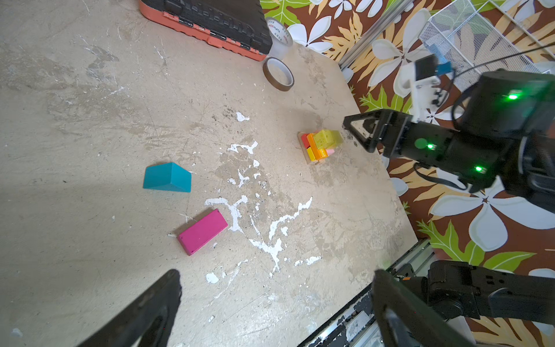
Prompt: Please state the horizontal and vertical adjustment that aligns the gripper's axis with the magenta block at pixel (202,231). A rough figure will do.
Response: 96 millimetres to the left, 97 millimetres down

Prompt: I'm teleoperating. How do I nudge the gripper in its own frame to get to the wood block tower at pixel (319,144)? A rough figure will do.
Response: 99 millimetres to the right, 52 millimetres down, 340 millimetres forward

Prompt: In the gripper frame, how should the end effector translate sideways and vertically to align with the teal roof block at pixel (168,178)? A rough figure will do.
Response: 137 millimetres to the left, 33 millimetres down

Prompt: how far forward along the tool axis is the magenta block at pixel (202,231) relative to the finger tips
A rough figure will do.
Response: 139 millimetres

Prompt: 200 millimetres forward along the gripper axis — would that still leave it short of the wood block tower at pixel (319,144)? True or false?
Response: true

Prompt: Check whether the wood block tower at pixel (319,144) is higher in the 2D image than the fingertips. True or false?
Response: true

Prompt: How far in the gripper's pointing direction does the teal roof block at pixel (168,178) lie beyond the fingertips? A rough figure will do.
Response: 161 millimetres

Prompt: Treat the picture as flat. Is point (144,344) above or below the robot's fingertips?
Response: below

